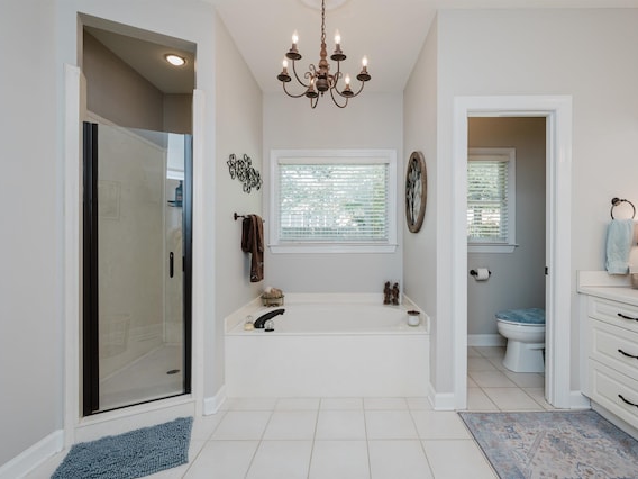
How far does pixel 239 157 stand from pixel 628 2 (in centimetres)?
288

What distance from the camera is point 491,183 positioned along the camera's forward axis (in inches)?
137

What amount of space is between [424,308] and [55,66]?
289 cm

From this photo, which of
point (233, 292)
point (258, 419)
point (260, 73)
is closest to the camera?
point (258, 419)

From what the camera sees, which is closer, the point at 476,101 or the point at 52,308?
the point at 52,308

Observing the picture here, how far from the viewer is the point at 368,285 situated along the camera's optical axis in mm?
3439

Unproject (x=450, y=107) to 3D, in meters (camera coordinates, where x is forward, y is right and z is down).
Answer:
(2.20, 0.89, -0.89)

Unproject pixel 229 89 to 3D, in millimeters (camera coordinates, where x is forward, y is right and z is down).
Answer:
(2424, -682, -1143)

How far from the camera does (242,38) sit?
248cm

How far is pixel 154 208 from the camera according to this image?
2115 mm

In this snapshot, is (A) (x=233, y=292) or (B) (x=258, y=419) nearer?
(B) (x=258, y=419)

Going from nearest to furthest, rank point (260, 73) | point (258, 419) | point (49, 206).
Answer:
point (49, 206)
point (258, 419)
point (260, 73)

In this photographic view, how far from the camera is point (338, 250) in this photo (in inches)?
135

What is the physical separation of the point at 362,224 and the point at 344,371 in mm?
1576

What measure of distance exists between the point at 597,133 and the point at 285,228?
8.59 feet

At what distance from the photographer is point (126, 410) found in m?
1.93

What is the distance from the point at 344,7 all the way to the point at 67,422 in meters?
3.07

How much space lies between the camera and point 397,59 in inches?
109

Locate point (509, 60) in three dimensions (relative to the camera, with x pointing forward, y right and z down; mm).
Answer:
(2210, 1287, -1214)

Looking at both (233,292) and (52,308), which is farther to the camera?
(233,292)

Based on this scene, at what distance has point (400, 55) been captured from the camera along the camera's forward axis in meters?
2.72

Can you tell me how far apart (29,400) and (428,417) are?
2284 mm

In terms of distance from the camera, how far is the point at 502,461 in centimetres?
169
